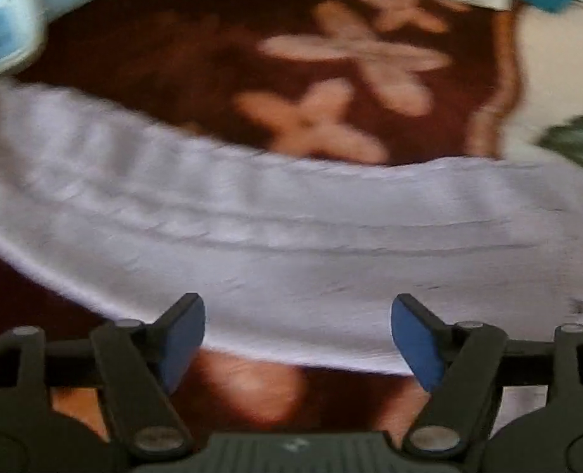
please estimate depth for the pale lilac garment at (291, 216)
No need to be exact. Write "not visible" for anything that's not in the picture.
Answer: 10 inches
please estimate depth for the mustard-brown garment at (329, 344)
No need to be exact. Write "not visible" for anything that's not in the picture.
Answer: not visible
